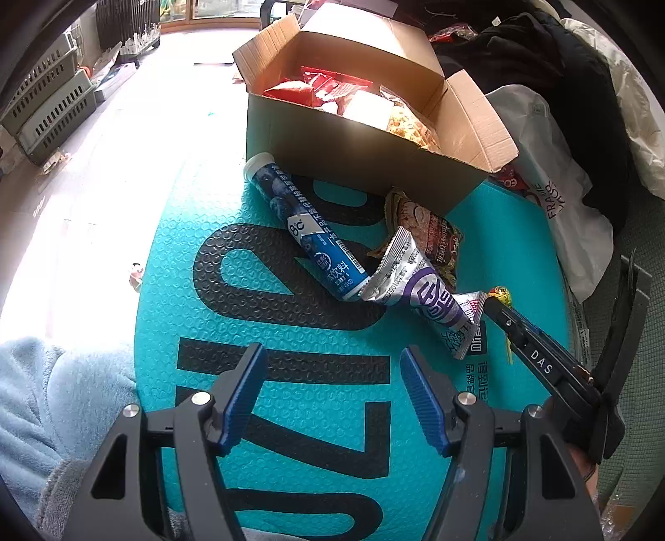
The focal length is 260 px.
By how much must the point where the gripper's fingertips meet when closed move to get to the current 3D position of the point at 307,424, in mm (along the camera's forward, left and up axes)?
(41, 18, -74)

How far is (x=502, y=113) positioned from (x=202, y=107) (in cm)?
45.3

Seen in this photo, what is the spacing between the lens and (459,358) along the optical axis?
0.208 metres

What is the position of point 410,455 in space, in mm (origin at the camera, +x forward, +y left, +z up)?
(180, -70, -154)

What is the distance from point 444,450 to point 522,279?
1.100 ft

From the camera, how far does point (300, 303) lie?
7.94 inches

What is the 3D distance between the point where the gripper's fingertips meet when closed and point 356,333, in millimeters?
79

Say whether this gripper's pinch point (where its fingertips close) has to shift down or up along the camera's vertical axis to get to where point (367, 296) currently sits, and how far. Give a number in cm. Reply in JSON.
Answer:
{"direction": "up", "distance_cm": 2.4}

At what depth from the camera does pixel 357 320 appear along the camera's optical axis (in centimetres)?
21.0

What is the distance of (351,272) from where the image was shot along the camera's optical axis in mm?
191

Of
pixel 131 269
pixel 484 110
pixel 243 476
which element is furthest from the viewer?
pixel 484 110

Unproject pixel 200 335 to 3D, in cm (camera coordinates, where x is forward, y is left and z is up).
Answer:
(17.1, 9.9, -4.0)

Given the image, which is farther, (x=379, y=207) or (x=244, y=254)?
(x=379, y=207)

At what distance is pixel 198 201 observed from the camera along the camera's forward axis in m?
0.203

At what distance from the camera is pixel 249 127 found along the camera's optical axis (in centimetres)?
17.9

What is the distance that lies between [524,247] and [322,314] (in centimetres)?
32.9

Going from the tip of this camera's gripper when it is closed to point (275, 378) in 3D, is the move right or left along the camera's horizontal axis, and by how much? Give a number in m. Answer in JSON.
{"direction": "left", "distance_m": 0.042}

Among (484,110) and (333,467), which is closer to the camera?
(333,467)

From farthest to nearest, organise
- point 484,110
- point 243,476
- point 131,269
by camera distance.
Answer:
point 484,110, point 131,269, point 243,476

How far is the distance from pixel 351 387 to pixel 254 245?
0.461ft

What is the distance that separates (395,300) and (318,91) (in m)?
0.252

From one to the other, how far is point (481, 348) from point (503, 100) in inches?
15.18

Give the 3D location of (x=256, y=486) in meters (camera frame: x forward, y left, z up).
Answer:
(0.146, 0.059, -0.161)

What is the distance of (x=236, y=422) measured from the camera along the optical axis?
0.070m

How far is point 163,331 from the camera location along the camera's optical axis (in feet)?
0.540

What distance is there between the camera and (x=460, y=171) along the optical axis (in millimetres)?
197

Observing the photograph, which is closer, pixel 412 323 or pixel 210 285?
pixel 210 285
